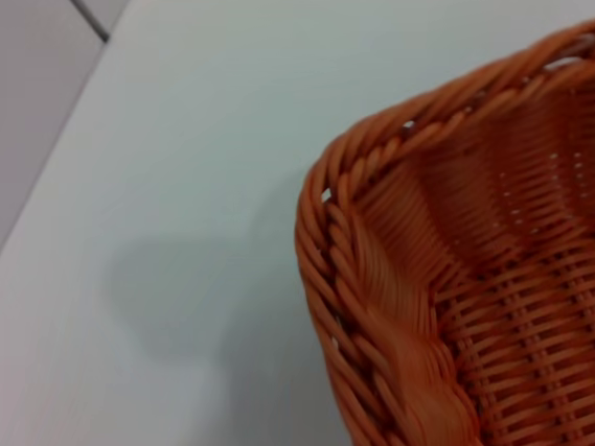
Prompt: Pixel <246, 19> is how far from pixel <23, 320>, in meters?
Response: 0.163 meters

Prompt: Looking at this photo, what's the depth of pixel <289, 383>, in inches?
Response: 9.5 inches

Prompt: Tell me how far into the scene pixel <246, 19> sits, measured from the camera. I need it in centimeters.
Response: 28.8 centimeters

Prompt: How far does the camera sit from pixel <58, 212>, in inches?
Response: 11.0 inches

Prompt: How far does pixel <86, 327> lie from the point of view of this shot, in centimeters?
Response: 26.2 centimeters

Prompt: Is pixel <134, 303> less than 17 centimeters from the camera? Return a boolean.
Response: false

